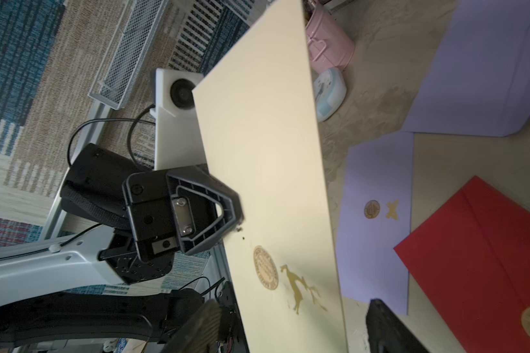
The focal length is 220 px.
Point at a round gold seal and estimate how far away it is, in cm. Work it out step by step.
Pixel: (263, 262)
Endpoints: (257, 246), (273, 289)
Size in pixels = √((273 - 257)² + (289 - 246)²) = 46 px
True size ≈ 2.6 cm
Depth = focal length × true size / size in pixels = 220 × 2.6 / 46 = 12.4 cm
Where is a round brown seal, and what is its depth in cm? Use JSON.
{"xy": [373, 207], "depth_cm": 30.4}
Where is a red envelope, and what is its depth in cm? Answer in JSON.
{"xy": [513, 285], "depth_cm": 17.7}
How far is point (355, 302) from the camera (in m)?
0.28
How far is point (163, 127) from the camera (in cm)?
17.1
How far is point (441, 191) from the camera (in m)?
0.24
